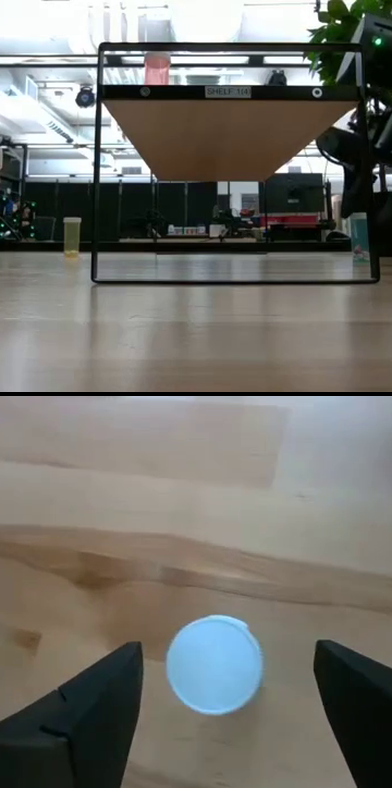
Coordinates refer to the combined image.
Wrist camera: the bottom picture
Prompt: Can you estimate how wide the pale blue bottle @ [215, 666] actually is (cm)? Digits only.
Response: 2.7

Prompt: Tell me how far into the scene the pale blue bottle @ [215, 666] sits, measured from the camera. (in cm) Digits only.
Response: 10.2

